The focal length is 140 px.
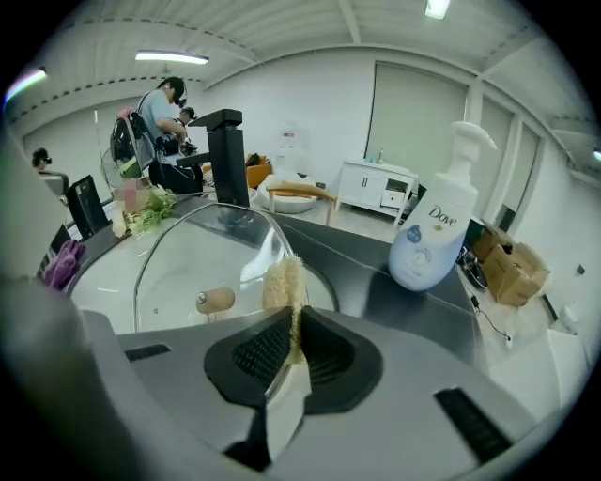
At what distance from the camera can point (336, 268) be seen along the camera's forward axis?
0.562 ft

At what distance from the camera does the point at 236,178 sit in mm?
203

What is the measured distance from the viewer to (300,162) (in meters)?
2.414

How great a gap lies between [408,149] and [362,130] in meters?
0.776

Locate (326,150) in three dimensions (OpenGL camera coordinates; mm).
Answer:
(441, 1520, -2189)

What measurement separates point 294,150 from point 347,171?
41.60 inches

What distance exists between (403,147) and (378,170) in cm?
79.0

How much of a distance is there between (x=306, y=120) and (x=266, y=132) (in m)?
0.883

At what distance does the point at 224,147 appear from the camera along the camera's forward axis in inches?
6.61

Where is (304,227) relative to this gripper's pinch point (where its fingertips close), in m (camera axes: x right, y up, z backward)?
(0.014, 0.073, -0.132)

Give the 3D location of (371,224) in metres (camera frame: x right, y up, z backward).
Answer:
(1.003, 0.221, -1.891)

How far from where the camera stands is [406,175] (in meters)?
1.502

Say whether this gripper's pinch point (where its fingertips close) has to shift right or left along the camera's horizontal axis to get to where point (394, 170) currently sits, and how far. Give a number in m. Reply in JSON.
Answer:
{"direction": "right", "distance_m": 1.234}

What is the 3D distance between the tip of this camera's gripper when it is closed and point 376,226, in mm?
2039

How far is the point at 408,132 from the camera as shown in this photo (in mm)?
1553

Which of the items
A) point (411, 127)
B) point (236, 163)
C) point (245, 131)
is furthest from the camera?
point (245, 131)

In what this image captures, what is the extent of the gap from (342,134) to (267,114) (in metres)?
1.535

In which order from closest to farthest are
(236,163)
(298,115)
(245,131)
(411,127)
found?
(236,163), (411,127), (298,115), (245,131)

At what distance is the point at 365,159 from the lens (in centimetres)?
198.5

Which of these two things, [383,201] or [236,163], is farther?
[383,201]

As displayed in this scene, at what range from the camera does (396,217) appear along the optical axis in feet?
6.034

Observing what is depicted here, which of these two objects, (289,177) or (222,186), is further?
(289,177)

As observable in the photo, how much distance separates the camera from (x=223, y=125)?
15.5 cm

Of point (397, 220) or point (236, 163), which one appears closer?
point (236, 163)

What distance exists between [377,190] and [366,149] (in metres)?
0.811

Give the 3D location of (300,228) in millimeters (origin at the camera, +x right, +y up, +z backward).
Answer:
(1, 18, -237)
